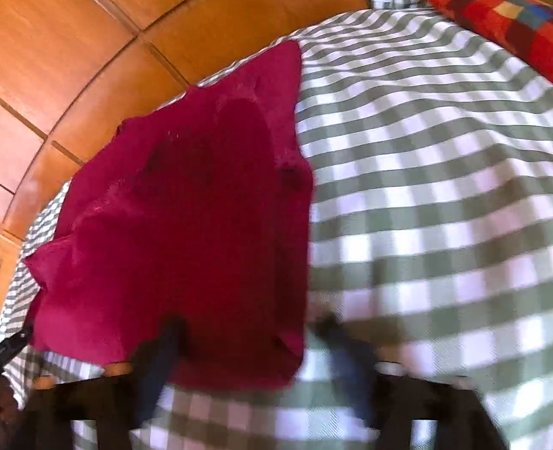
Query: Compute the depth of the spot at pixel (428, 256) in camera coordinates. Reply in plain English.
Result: The picture puts the spot at pixel (428, 256) at a depth of 0.110 m.
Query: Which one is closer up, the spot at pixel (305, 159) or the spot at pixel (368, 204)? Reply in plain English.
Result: Comparing the spot at pixel (305, 159) and the spot at pixel (368, 204), the smaller distance from the camera belongs to the spot at pixel (368, 204).
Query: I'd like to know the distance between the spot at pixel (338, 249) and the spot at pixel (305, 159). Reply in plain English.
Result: The straight-line distance between the spot at pixel (338, 249) and the spot at pixel (305, 159) is 0.069 m.
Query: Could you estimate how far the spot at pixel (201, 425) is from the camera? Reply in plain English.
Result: The spot at pixel (201, 425) lies at roughly 0.107 m from the camera.
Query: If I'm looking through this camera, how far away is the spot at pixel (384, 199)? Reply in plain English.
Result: The spot at pixel (384, 199) has a depth from the camera of 0.136 m.
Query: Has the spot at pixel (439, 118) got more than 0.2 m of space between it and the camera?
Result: No.
